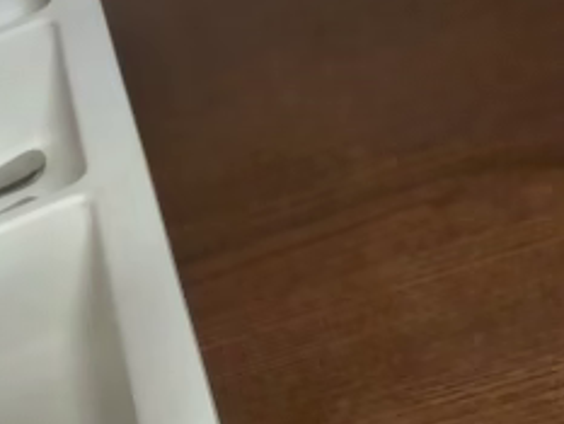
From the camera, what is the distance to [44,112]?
0.318m

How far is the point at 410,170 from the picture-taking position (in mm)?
277

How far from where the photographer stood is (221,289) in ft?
0.854

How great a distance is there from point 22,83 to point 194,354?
0.175m

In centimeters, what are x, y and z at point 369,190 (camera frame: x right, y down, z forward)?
(3.0, -0.7, 27.5)

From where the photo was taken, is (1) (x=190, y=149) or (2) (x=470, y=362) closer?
(2) (x=470, y=362)

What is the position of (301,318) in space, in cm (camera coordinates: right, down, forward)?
(0.6, 3.4, 24.7)

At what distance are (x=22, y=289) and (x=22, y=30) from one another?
0.356 feet

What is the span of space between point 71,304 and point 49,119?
9.8 centimetres

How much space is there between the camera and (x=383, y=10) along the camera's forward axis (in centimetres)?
33.8

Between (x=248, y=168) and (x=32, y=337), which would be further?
(x=248, y=168)

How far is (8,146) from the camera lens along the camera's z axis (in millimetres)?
323

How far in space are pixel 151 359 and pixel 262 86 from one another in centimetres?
16.7

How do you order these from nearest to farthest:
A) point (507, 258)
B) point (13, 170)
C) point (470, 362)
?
point (470, 362)
point (507, 258)
point (13, 170)

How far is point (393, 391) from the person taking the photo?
0.224 meters

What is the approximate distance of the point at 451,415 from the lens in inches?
8.49

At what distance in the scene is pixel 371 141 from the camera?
29.1 centimetres

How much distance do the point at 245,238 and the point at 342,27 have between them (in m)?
0.113

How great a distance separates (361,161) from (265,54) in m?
0.079

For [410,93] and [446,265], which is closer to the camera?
[446,265]

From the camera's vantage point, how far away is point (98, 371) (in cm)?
24.5

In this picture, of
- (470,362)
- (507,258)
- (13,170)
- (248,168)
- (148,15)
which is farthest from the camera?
(148,15)

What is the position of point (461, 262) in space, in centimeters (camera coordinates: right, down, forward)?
(5.5, 1.6, 24.8)
